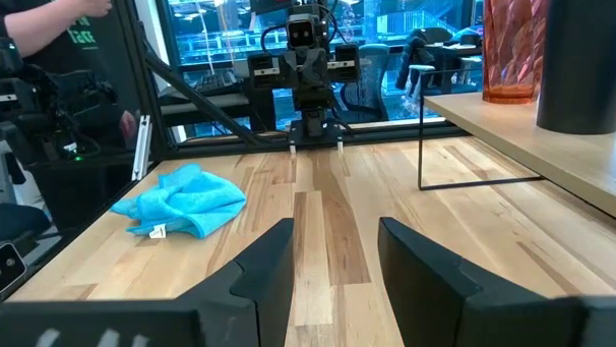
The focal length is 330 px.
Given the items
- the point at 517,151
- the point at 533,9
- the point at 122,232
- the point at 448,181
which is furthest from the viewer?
the point at 448,181

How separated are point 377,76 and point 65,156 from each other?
98.88 inches

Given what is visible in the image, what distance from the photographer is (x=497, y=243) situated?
15.33 inches

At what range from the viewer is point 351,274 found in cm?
36.2

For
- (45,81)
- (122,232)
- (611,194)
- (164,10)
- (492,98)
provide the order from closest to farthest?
(611,194)
(492,98)
(122,232)
(45,81)
(164,10)

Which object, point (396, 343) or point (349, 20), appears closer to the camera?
point (396, 343)

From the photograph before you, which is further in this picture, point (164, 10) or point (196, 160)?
point (164, 10)

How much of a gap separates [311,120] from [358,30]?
3.16 metres

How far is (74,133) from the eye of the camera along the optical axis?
790 millimetres

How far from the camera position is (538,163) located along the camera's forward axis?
0.24m

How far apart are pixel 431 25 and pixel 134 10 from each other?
3397mm

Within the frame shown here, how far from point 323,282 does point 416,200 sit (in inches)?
8.73

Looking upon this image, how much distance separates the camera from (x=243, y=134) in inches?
30.32

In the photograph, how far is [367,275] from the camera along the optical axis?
14.10 inches

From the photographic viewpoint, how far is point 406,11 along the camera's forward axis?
3.39 m

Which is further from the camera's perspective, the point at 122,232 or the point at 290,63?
the point at 290,63

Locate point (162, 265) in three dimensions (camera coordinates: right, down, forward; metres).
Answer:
(-0.179, 0.112, 0.404)

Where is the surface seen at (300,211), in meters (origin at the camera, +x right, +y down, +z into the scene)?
(-0.011, 0.057, 0.503)

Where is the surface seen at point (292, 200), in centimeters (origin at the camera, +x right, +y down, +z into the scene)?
(-2.5, 4.4, 53.4)

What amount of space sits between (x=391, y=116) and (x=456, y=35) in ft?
2.94

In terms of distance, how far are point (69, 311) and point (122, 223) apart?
0.55 m

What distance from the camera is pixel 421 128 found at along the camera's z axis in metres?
0.55

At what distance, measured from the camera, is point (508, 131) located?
305 mm
